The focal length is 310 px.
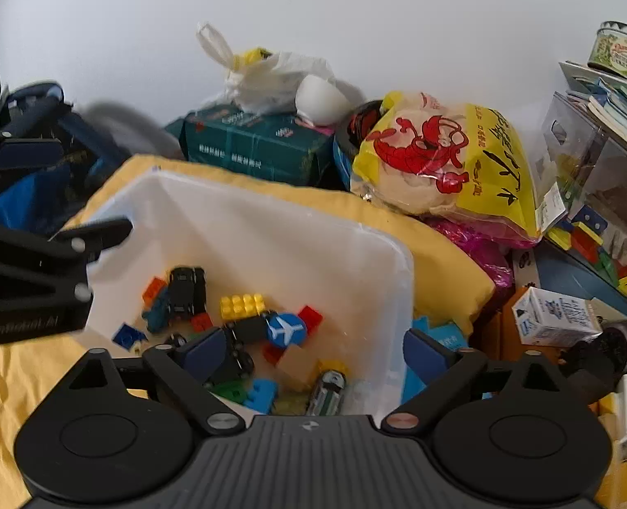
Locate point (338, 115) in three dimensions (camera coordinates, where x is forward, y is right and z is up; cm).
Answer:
(48.0, 4.2, 23.6)

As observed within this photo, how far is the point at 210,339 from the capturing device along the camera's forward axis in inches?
4.15

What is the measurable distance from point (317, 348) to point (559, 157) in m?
0.394

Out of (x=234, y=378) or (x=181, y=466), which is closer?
(x=181, y=466)

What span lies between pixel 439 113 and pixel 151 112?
2.623 ft

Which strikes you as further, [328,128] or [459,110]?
[328,128]

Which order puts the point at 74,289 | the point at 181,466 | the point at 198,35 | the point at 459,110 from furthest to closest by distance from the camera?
the point at 459,110 > the point at 198,35 > the point at 74,289 > the point at 181,466

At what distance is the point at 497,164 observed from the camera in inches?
12.60

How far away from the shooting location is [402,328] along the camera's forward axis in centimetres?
19.2

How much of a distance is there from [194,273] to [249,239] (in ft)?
0.277

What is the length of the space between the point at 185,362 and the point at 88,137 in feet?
2.531

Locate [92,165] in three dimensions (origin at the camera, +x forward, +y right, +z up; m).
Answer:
(0.705, -0.656, 0.267)

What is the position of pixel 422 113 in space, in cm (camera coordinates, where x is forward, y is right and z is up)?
(35.1, 14.1, 18.5)

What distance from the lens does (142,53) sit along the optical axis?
2.010 feet

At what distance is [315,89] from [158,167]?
0.931 feet

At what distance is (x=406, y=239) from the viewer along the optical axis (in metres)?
0.356

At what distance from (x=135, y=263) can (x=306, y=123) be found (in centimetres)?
37.0

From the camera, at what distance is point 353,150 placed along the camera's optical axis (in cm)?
41.7

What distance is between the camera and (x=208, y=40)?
1.077ft

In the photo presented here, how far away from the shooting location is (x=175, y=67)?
62.4 cm

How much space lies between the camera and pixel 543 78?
1.139 ft

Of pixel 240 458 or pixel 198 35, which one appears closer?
pixel 240 458

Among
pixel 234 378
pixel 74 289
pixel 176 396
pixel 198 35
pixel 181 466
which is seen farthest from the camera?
pixel 198 35
